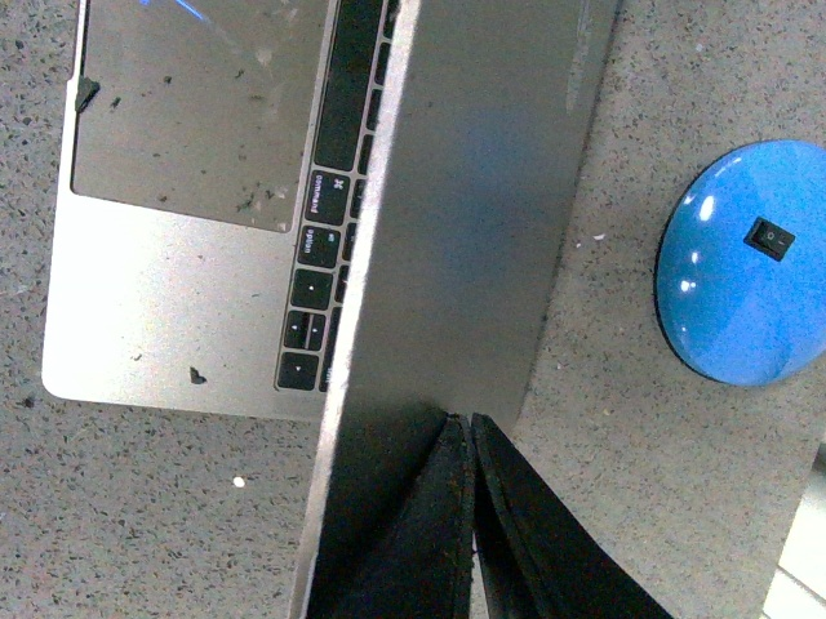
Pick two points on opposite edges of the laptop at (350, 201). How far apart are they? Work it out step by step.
Actual size ~ 21.9 cm
Edges: (60, 176), (566, 220)
Size in the image = sqrt((566 - 60)**2 + (220 - 176)**2) = 508 px
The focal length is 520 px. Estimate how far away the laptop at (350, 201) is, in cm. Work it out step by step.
Distance = focal length * actual size / size in the image = 520 * 21.9 / 508 = 22.4 cm
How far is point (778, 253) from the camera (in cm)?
25.4
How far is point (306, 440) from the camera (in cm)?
24.9
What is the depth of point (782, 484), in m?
0.340
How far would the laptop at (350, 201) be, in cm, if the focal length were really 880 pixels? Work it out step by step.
Distance = focal length * actual size / size in the image = 880 * 21.9 / 508 = 37.9 cm
